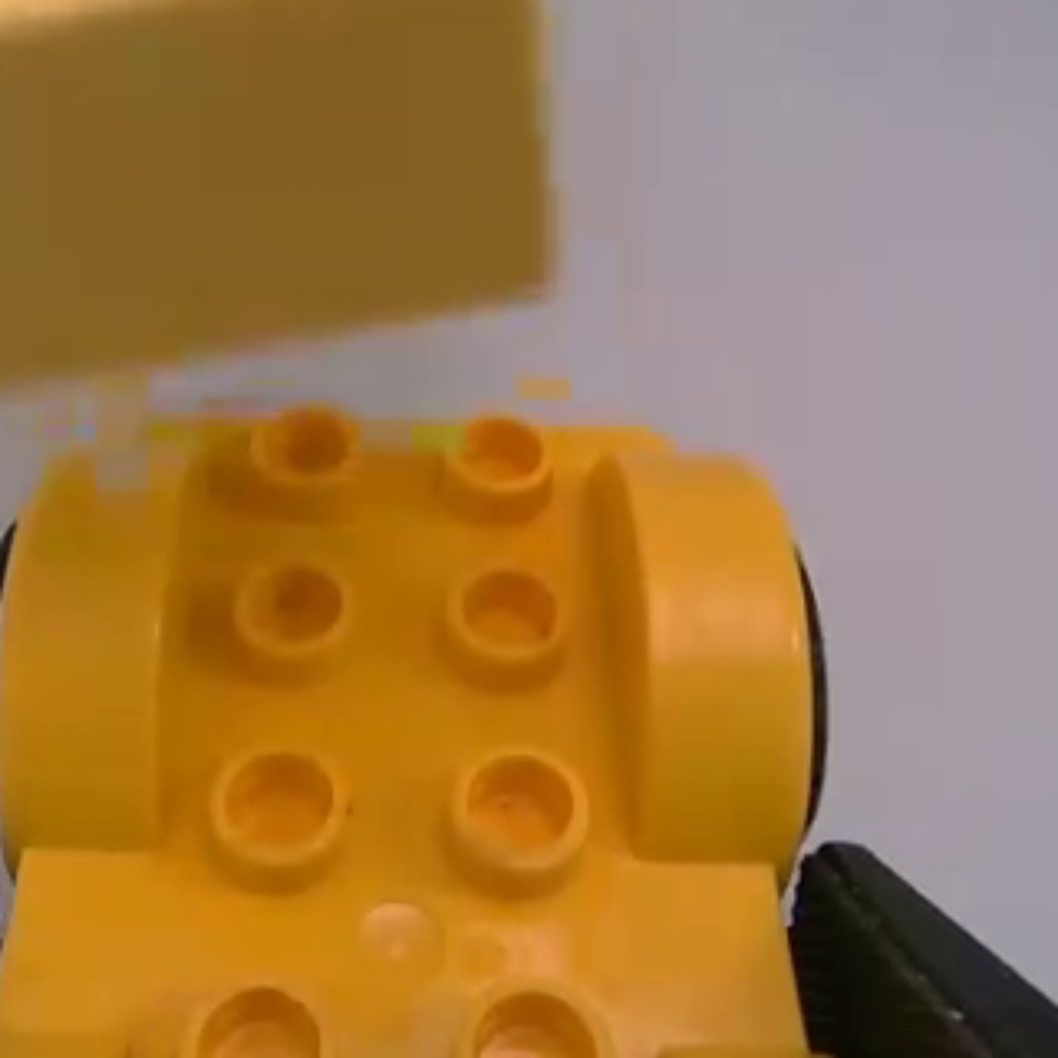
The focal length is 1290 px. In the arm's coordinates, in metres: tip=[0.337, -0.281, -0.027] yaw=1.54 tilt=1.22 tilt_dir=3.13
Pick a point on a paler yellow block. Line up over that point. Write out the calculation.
Paler yellow block: at (149, 70)
Where the gripper would land: (394, 930)
Offset right in the picture: about -0.006 m
Offset up in the picture: about 0.007 m
Picture right, in the arm's axes = (cos(yaw), sin(yaw)) = (cos(1.54), sin(1.54)) = (0.031, 1.000)
Picture up, in the arm's axes = (-sin(yaw), cos(yaw)) = (-1.000, 0.031)
Move = offset right * picture right + offset up * picture up = -0.006 * (0.031, 1.000) + 0.007 * (-1.000, 0.031) = (-0.007, -0.006) m
New position = tip + move = (0.337, -0.281) + (-0.007, -0.006) = (0.330, -0.287) m
Distance to move = sqrt((-0.007)^2 + (-0.006)^2) = 0.009 m
Lined up to begin with (within 0.02 m)? 0.009 < 0.02, so yes
